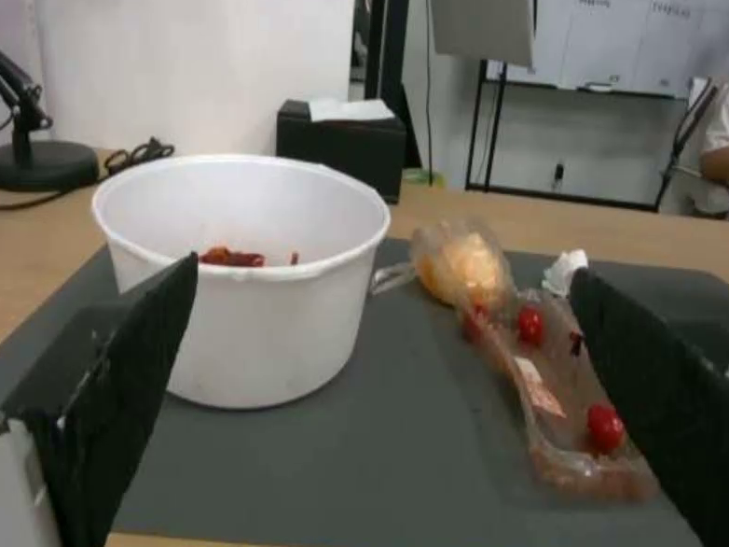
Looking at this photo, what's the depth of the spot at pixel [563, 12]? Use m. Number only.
2.633

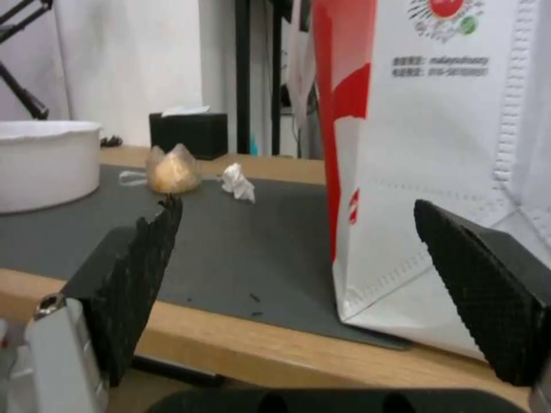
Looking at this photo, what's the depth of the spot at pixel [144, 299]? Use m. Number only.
0.091

